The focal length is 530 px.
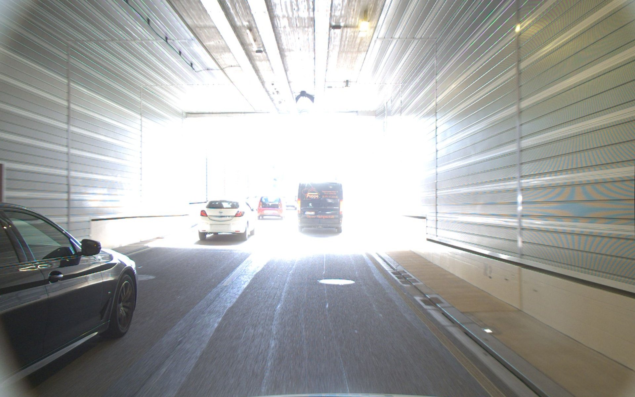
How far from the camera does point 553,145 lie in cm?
642

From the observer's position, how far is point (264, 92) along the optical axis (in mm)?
18189

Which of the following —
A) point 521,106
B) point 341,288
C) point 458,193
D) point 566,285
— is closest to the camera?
point 566,285

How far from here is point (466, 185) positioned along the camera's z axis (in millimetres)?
9986

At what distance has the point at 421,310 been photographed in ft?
24.6

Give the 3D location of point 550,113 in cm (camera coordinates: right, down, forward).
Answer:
(274, -93, 642)

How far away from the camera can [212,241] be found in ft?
58.5

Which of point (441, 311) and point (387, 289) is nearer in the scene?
point (441, 311)

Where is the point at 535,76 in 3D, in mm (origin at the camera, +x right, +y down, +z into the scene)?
(2747, -1463, 6896)

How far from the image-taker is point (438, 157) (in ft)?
40.1

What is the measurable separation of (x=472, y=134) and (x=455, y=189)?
1502 millimetres

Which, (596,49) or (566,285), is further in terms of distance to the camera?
(566,285)

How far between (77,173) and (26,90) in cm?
266

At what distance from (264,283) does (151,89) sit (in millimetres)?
10702

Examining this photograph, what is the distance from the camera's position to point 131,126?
16307 mm

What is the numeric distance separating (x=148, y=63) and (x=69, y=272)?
10.9 meters

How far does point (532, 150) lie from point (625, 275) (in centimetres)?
241

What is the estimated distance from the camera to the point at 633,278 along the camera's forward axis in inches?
190

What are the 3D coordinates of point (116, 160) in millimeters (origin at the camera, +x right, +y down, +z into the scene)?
(-5846, -940, 15118)

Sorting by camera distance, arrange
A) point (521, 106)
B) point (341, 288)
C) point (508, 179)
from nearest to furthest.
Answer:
point (521, 106)
point (508, 179)
point (341, 288)

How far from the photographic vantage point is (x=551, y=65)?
6.36 metres

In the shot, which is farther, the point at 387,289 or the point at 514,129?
the point at 387,289

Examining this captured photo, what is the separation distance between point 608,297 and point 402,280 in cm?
543
